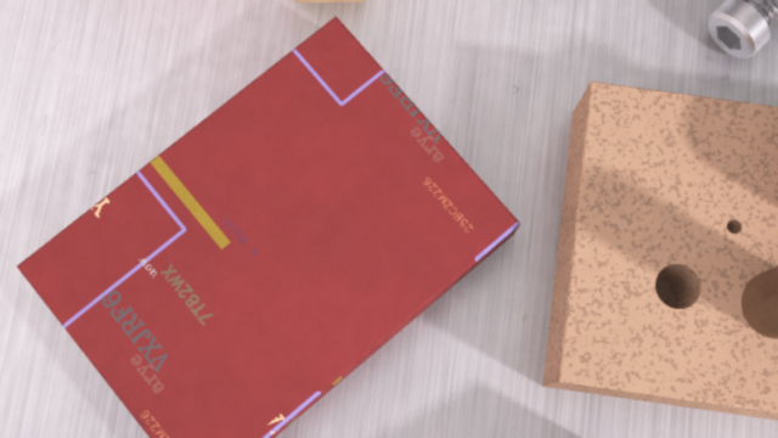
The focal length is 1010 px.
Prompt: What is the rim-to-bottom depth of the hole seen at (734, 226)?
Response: 8 millimeters.

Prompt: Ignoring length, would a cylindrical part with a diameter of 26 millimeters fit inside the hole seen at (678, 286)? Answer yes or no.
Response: No.

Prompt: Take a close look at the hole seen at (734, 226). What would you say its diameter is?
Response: 4 millimeters.

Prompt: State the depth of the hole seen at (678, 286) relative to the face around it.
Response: 25 millimeters.

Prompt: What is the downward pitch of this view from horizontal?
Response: 78°.

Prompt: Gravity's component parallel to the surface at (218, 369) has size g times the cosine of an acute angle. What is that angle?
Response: 90°.

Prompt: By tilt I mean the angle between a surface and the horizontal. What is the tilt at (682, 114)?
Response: 0°.

